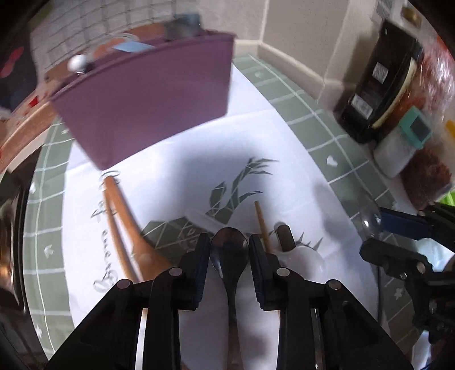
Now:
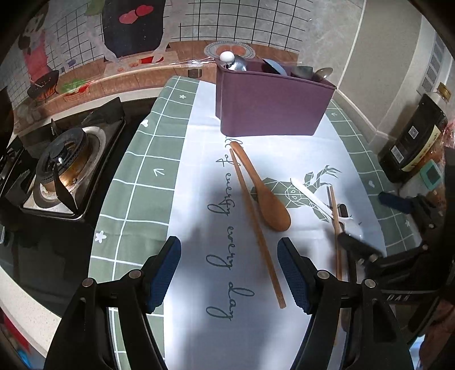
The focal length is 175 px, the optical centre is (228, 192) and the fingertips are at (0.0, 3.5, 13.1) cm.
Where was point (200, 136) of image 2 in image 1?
[78, 182]
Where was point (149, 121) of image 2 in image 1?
[35, 183]
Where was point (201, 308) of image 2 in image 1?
out of view
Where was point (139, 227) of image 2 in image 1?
[53, 321]
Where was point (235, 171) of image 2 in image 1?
[109, 226]
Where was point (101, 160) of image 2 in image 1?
[15, 248]
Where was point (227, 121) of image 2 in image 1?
[92, 151]
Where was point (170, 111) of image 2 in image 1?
[52, 160]
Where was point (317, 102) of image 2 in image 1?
[211, 66]
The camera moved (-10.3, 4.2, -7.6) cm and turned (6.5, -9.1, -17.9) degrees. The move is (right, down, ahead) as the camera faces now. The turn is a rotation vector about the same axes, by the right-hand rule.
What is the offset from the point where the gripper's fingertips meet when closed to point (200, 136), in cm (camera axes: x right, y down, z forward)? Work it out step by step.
Match in image 1: (78, 182)
Lens distortion: too large to triangulate
Depth: about 25.4 cm
Right of the camera: about -4.2 cm
Down from the camera: about -8.5 cm
From the fingertips = (right, down, depth) - fingertips = (-4.2, -8.5, 25.4) - (0.0, 3.5, 13.1) = (-4.2, -12.0, 12.3) cm
Would closing now pinch that exact spot? no
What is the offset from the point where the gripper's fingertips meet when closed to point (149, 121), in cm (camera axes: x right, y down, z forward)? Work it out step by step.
Match in image 1: (35, 183)
Lens distortion: too large to triangulate
Depth: about 24.6 cm
Right of the camera: about -12.8 cm
Down from the camera: about -11.5 cm
From the fingertips = (right, down, depth) - fingertips = (-12.8, -11.5, 24.6) - (0.0, 3.5, 13.1) = (-12.8, -15.0, 11.5) cm
Would closing now pinch that exact spot? no
